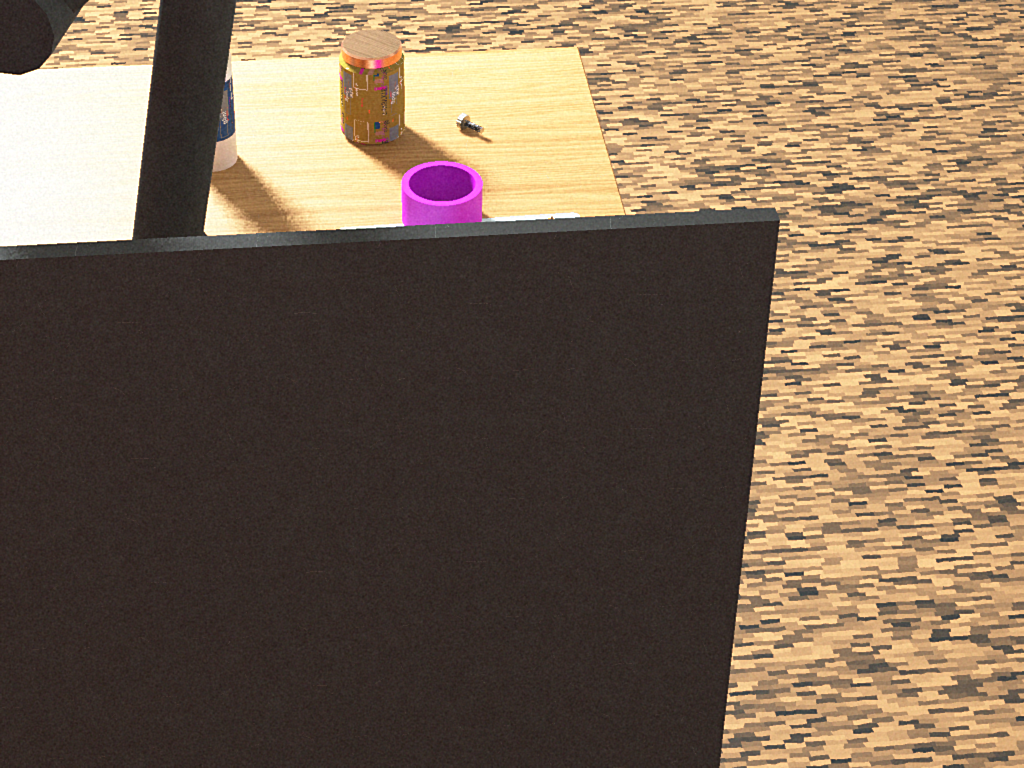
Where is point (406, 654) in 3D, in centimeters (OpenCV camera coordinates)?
(-10.0, 25.6, 218.7)

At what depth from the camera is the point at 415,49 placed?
4667 millimetres

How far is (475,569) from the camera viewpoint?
2131mm

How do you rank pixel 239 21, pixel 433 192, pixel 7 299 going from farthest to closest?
pixel 239 21 → pixel 433 192 → pixel 7 299

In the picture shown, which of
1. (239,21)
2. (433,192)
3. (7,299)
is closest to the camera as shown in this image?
(7,299)

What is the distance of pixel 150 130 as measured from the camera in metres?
2.16

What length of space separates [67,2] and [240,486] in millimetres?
444

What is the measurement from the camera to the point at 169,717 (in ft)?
7.22

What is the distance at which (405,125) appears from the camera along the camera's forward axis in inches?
110.22

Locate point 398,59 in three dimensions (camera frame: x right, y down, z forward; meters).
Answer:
(-0.133, -0.381, 2.710)

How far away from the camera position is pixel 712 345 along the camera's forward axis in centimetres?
200.3

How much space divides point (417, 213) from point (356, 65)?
0.725 feet

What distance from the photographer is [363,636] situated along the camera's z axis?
7.106 ft

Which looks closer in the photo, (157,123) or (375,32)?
(157,123)

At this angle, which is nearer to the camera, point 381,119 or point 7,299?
point 7,299

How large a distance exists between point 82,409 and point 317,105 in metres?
0.95

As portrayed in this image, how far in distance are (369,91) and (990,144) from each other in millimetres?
2034

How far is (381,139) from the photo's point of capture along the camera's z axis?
2.75 metres

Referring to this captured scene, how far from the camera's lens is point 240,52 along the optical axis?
464.3 centimetres

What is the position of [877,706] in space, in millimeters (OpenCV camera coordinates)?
(513, 452, 3241)

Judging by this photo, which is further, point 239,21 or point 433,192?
point 239,21

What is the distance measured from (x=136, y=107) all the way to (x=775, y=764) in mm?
1229

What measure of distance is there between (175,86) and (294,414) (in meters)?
0.34
